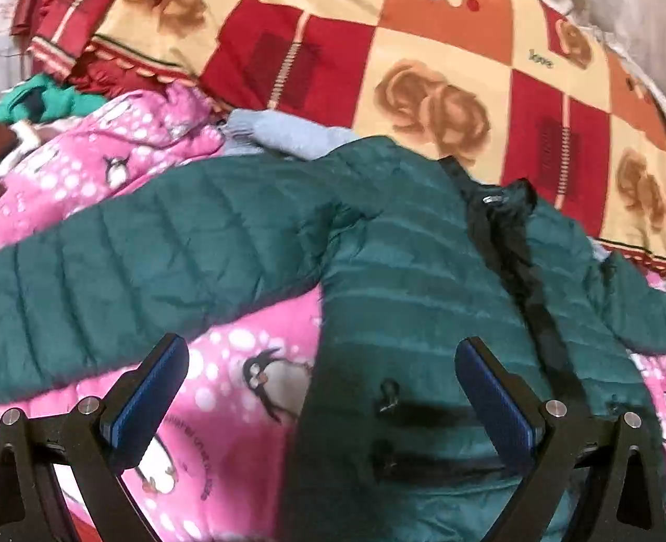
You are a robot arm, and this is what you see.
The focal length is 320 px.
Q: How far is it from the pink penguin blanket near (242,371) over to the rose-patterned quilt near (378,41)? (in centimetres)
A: Approximately 54.7 centimetres.
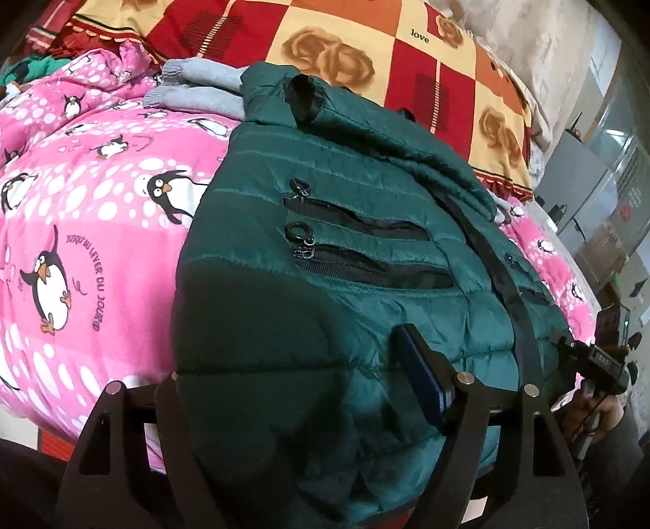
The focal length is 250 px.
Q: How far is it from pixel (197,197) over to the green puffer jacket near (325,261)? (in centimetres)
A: Approximately 9.5 centimetres.
